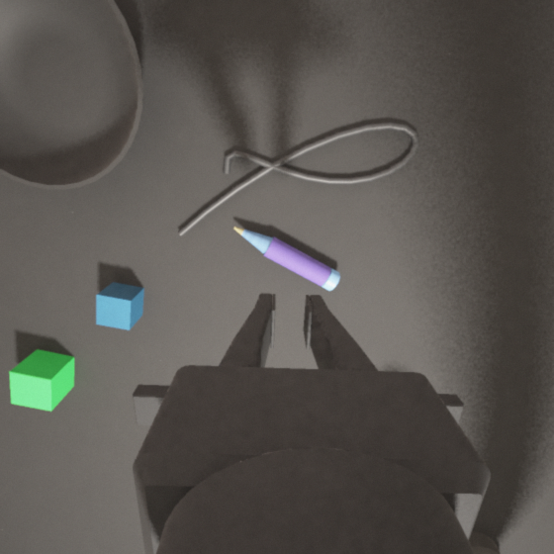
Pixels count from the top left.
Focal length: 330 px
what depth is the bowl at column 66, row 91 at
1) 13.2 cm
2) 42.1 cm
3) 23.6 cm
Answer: 3
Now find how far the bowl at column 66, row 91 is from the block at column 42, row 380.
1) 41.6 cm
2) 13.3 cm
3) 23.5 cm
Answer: 3
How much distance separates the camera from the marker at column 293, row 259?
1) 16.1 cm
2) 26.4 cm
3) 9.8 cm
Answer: 2
